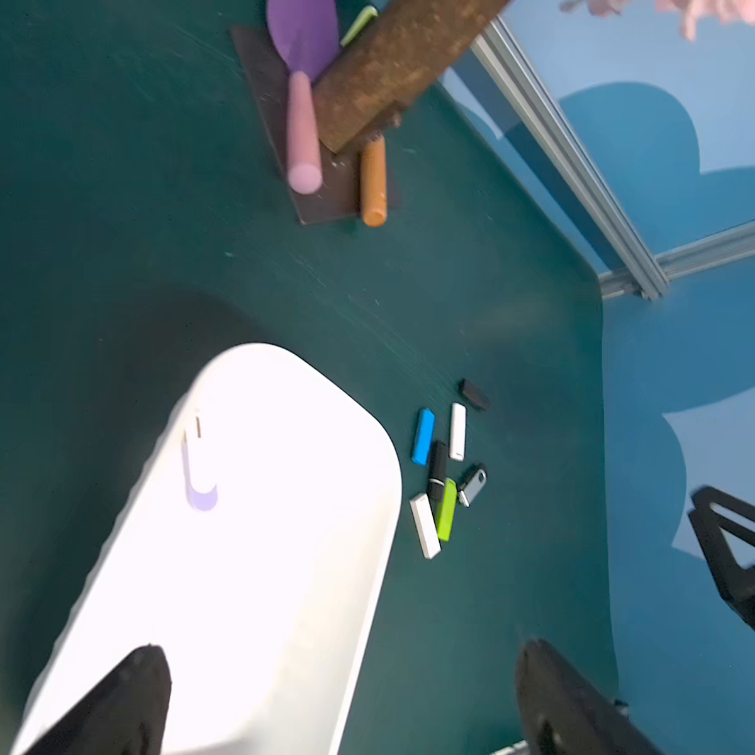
**Question:** How far is the blue drive from where the fingertips are? Measure in centimeters. Reply in plain English.
**Answer:** Measured from the fingertips, the blue drive is 33.2 centimetres away.

